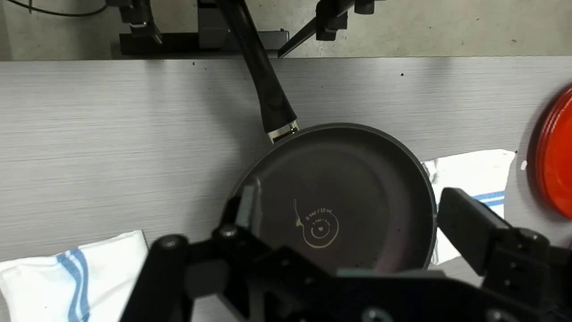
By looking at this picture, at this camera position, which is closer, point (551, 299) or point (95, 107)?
point (551, 299)

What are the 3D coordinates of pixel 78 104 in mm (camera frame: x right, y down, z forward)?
(-245, -67, 386)

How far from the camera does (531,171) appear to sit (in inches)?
22.10

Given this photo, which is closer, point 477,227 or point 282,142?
point 477,227

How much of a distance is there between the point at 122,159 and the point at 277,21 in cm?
107.6

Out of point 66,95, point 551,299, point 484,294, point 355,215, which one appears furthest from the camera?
point 355,215

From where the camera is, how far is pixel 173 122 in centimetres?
41.5

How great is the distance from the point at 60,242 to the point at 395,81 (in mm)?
492

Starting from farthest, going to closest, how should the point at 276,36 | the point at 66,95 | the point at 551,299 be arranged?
the point at 276,36
the point at 66,95
the point at 551,299

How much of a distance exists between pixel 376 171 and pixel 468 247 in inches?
13.06

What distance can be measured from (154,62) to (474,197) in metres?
0.523

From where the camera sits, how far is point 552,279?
0.369 ft

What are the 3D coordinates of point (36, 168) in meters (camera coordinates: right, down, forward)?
(-0.293, 0.008, 0.384)

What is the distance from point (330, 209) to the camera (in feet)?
1.549

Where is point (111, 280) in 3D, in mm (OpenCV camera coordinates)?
(-225, 153, 420)

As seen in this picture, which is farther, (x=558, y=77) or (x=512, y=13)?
(x=512, y=13)

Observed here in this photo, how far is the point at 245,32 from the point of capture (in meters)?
0.321

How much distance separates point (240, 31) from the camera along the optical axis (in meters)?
0.320

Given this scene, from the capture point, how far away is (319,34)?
0.365m

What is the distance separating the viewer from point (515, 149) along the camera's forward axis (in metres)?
0.547

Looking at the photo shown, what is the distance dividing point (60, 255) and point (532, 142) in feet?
2.366

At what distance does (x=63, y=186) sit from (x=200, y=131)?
17.5cm

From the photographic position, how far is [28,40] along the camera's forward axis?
113.7cm
